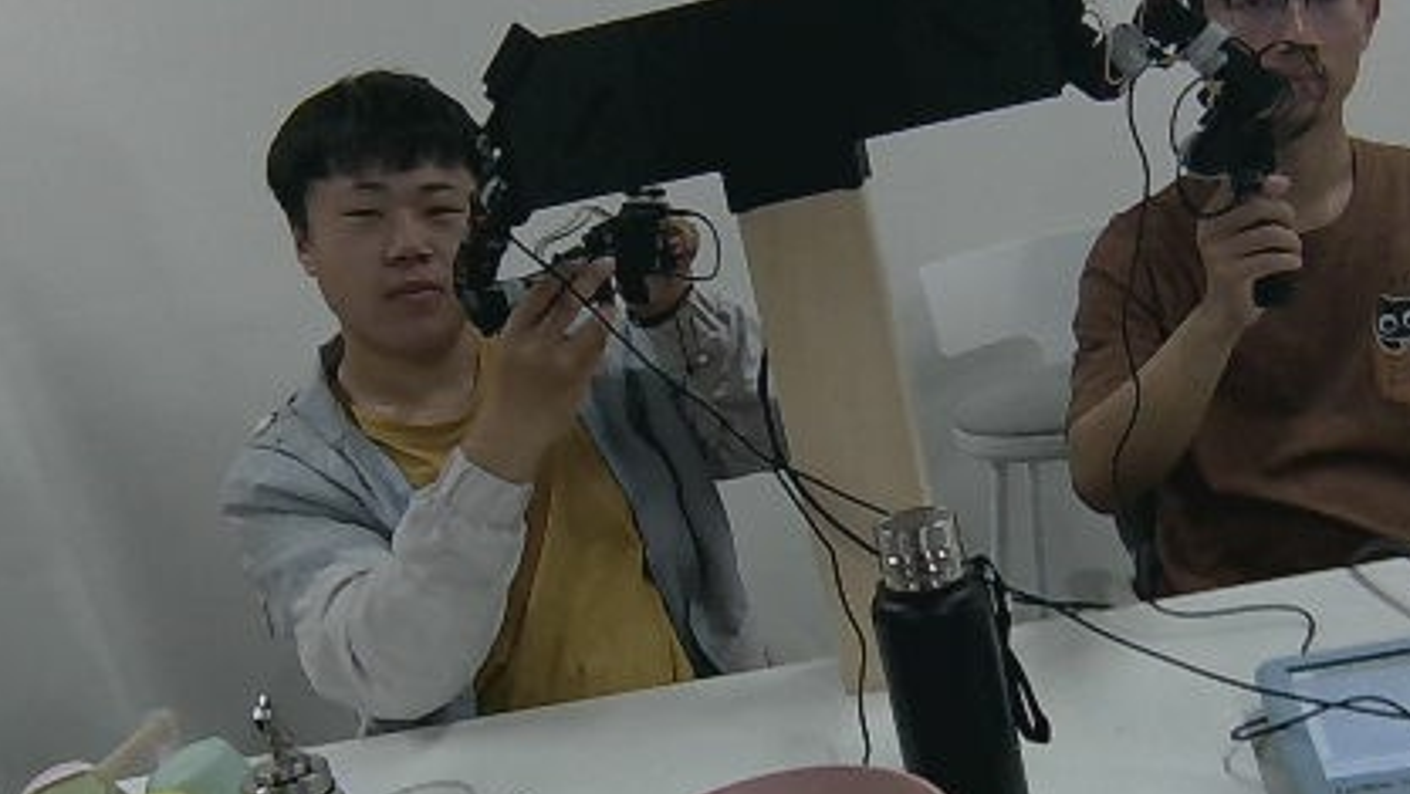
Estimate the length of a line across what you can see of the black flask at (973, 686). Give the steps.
Physical span: about 7.6 cm
Opposite edges: (894, 715), (1018, 670)
Apparent span = sqrt((1018 - 894)^2 + (715 - 670)^2) = 132 px
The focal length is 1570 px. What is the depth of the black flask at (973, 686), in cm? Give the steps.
Distance = focal length * physical span / apparent span = 1570 * 7.6 / 132 = 90.4 cm
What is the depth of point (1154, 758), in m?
1.04
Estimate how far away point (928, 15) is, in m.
1.08
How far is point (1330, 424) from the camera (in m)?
1.53
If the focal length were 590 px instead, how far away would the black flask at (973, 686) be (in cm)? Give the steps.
Distance = focal length * physical span / apparent span = 590 * 7.6 / 132 = 34.0 cm
